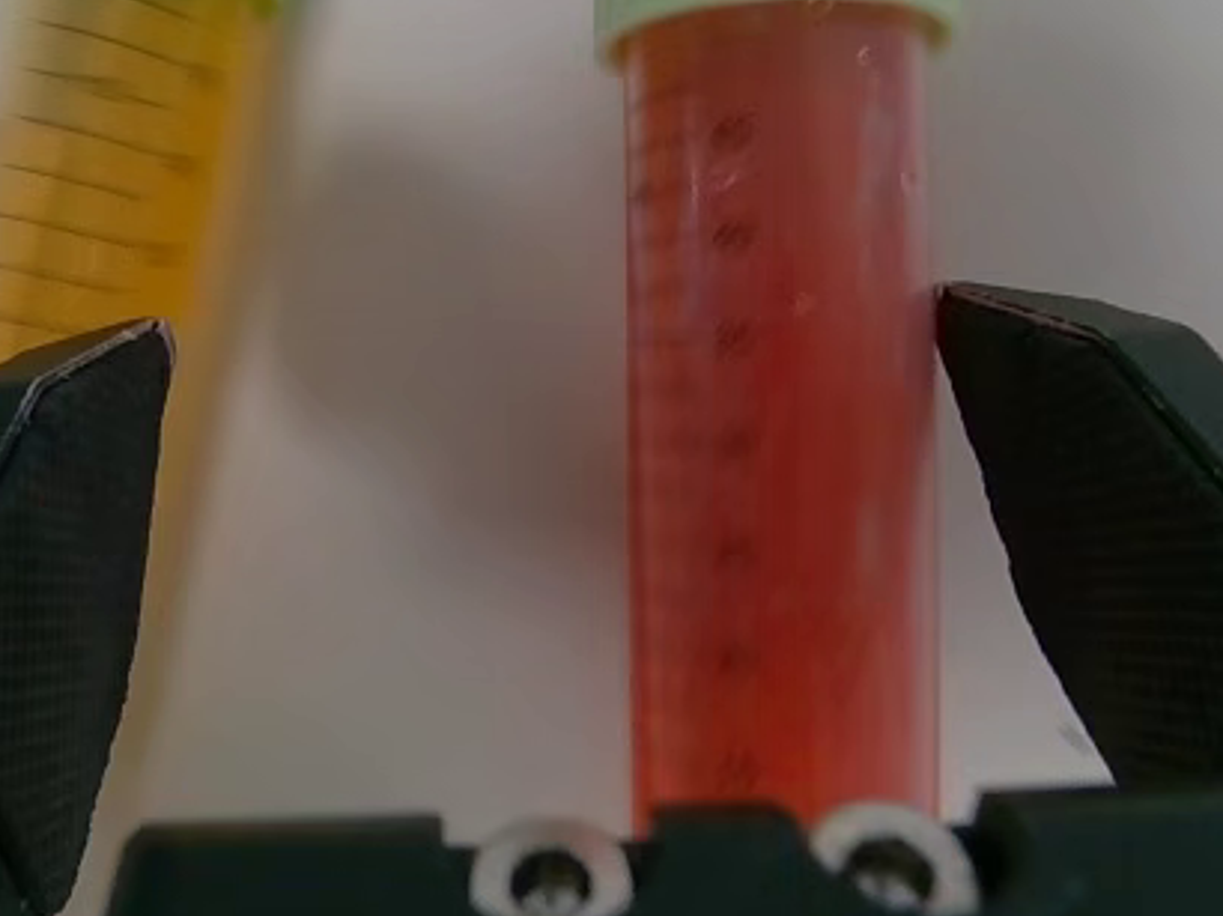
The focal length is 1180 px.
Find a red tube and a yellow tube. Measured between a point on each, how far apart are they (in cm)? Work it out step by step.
Red tube: at (777, 395), depth ≈ 9.8 cm
Yellow tube: at (79, 99), depth ≈ 11.5 cm
Gap in the image plane ≈ 6.9 cm
Depth gap = 11.5 - 9.8 = 1.7 cm
Distance = √(gap in the image plane² + depth gap²) = √(6.9² + 1.7²) = 7.1 cm
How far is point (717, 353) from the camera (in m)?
0.101
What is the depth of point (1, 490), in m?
0.070
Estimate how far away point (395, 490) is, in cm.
12.4
